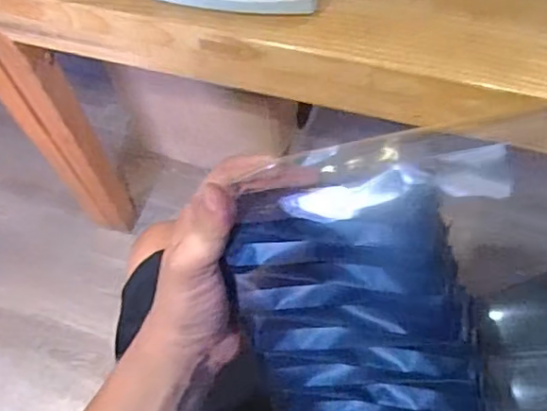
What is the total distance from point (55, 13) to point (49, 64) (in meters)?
0.191

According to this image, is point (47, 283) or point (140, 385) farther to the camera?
point (47, 283)

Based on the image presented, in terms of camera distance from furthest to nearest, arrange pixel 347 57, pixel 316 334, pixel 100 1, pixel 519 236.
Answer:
pixel 519 236 → pixel 100 1 → pixel 347 57 → pixel 316 334

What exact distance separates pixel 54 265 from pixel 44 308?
99 mm

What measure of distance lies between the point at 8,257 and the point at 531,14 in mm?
1136

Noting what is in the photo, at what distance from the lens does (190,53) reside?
679 mm

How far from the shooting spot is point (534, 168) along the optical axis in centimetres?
127.5

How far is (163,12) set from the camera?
65.6 cm

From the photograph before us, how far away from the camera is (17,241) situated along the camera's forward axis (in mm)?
1311

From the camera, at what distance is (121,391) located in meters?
0.367

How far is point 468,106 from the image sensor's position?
600mm

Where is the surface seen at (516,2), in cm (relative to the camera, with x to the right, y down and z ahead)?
(27.5, -22.9, 62.2)

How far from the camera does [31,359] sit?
3.920 feet

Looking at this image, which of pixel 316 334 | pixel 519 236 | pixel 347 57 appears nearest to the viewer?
pixel 316 334

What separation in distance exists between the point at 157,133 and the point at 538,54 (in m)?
0.915

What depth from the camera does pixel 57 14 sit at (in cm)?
69.8

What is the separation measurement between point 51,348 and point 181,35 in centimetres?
77.6

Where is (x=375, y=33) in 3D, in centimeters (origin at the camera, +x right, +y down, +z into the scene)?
(11.3, -19.0, 62.1)

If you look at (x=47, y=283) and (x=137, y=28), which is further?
(x=47, y=283)

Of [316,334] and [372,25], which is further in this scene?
[372,25]

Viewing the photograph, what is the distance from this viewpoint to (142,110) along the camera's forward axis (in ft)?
4.202

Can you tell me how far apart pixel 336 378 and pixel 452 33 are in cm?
41.0

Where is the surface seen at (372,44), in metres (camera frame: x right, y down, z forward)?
(0.109, -0.175, 0.616)
